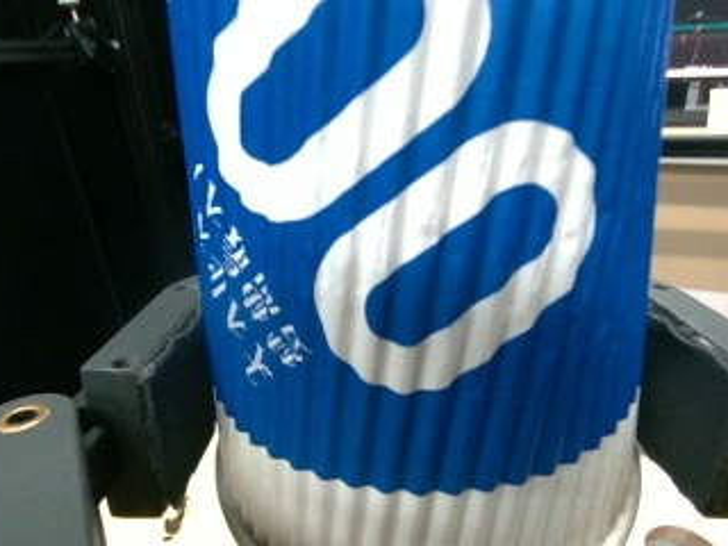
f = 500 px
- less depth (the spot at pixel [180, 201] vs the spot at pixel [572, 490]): The spot at pixel [572, 490]
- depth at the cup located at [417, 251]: 5 centimetres
